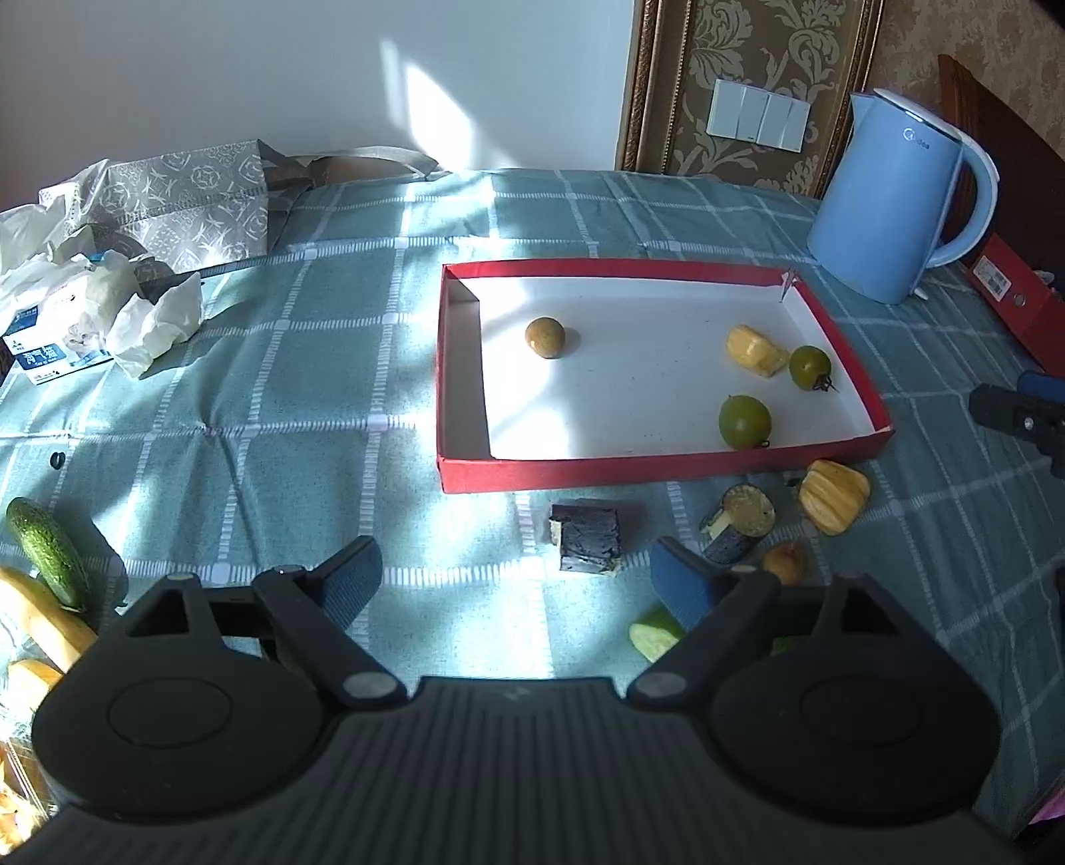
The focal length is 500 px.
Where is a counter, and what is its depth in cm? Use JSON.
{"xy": [287, 400], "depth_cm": 31.6}
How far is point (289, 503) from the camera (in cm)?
26.7
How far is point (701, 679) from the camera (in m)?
0.060
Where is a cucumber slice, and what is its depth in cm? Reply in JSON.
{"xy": [656, 633], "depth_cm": 20.7}
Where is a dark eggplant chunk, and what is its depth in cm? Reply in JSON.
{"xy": [588, 546], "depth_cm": 23.2}
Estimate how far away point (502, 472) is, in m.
0.257
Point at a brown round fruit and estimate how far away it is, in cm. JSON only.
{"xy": [544, 337], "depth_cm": 33.1}
